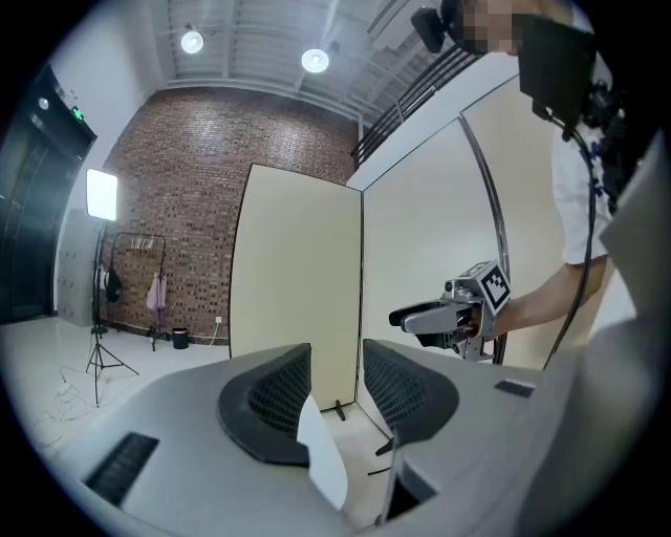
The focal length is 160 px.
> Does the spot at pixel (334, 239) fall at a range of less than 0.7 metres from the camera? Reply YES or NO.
NO
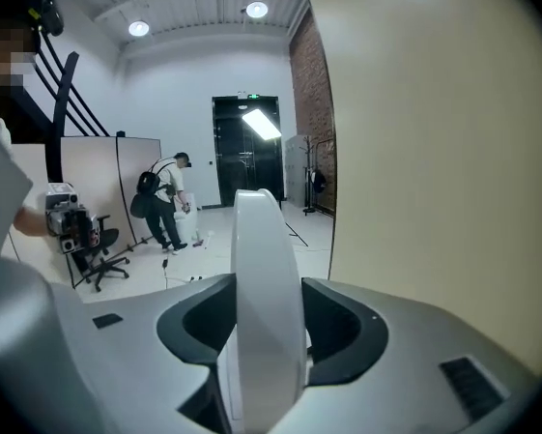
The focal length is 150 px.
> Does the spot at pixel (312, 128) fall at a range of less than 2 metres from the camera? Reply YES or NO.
NO
